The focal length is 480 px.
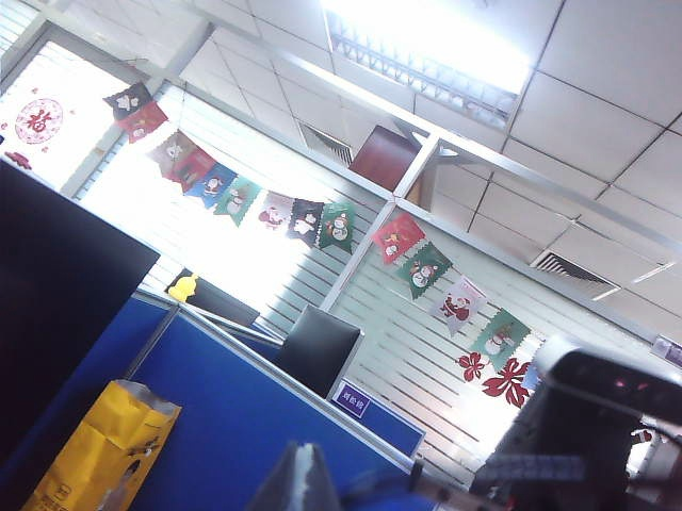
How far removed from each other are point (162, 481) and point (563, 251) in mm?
4325

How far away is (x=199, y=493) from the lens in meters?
0.822

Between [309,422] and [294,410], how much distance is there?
34mm

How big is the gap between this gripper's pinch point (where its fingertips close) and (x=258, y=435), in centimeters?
81.9

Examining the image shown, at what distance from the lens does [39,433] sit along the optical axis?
766mm

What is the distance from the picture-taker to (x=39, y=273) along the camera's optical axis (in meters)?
0.466

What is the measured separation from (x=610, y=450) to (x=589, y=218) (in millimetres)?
4121

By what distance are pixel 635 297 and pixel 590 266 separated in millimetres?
530

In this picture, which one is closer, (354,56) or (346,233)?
(346,233)

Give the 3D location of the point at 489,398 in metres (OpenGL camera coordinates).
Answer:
(0.690, -0.703, -2.401)

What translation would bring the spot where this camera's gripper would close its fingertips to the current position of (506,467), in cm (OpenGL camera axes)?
(9.1, -7.3, -16.0)

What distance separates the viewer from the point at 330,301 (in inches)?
106.02

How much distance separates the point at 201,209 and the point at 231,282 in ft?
1.714

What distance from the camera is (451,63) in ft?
10.928

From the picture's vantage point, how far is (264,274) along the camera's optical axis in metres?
2.821

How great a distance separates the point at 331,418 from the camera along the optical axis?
2.776 feet

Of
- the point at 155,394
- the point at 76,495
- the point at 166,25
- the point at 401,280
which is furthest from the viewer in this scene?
the point at 166,25

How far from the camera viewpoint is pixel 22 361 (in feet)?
1.562

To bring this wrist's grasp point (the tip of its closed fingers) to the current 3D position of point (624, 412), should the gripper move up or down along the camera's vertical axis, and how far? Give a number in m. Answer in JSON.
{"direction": "down", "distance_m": 0.048}

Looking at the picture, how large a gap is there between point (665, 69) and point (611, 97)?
0.354m

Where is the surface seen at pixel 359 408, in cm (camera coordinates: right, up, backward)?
(4.5, -71.7, -229.0)

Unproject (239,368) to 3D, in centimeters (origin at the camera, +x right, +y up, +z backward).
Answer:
(-20.7, -21.0, -90.6)

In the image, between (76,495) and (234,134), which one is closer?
(76,495)

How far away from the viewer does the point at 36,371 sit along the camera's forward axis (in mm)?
504

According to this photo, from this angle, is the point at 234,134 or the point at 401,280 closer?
the point at 401,280

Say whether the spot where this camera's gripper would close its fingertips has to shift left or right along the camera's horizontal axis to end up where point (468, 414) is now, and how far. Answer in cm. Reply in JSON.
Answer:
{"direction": "right", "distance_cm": 58.8}

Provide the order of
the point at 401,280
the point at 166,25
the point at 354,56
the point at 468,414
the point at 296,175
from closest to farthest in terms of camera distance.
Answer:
the point at 468,414 < the point at 401,280 < the point at 296,175 < the point at 354,56 < the point at 166,25
